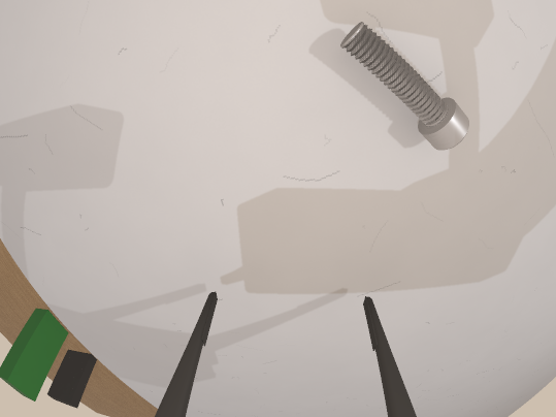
1. Estimate the real-world distance between the bolt @ <410, 88> and the spot at <101, 191>. [meters] Tell me briefly.
Roughly 0.139 metres.
2. Estimate the real-world distance between the spot at <13, 91> and the spot at <57, 202>. [meters] Tell me briefly.
Roughly 0.066 metres.
3. Estimate the real-world distance between the spot at <511, 380> and the spot at <454, 210>. [meters] Tell me briefly.
Roughly 0.421 metres.
4. Estimate the real-world distance between the spot at <548, 49> and the spot at <389, 169>. [meters] Tell me briefly.
Roughly 0.107 metres.
5. In terms of distance from the camera, does the bolt @ <410, 88> exceed the spot at <101, 191>? Write 1 for yes and 0 for no.
0
6. Tell me: the spot at <389, 169> or the spot at <511, 380>, which is nearer the camera? Answer in a sentence.
The spot at <389, 169> is nearer the lens.
7. The spot at <13, 91> closer than the spot at <57, 202>? Write 1 for yes and 0 for no.
1
